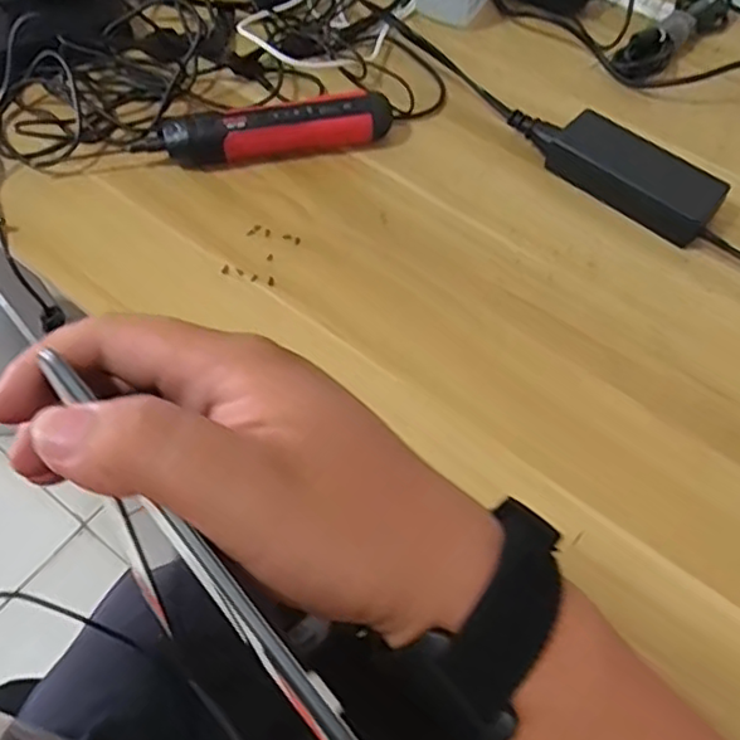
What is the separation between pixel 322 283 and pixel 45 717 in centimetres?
35.6

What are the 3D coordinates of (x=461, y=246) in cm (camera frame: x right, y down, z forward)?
(6.7, -9.1, 52.1)

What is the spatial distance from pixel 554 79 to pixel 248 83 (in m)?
0.26

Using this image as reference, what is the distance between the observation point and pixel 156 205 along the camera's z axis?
21.19 inches

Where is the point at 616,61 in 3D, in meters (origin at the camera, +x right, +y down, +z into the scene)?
(0.210, -0.263, 0.606)

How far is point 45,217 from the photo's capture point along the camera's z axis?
54.0 centimetres

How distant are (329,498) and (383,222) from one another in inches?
15.20

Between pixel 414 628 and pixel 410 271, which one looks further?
pixel 410 271

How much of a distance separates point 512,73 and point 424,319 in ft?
0.81

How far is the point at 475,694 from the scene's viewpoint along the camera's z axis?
0.19 m

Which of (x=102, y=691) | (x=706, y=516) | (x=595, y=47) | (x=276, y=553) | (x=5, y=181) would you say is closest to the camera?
(x=276, y=553)

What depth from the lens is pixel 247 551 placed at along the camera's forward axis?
0.17m

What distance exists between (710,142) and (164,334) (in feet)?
1.74

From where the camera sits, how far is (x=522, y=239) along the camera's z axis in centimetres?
52.3

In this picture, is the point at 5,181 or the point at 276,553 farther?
the point at 5,181

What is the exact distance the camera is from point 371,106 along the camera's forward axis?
0.54 m

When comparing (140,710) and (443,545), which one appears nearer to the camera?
(443,545)

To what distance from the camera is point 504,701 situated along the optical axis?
18.9 cm

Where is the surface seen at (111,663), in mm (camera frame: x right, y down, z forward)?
(-181, 206, 498)

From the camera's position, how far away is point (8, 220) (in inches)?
20.79

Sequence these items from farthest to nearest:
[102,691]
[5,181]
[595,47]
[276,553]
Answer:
[595,47] → [5,181] → [102,691] → [276,553]

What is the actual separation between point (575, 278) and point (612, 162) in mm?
95

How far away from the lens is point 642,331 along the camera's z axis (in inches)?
19.20
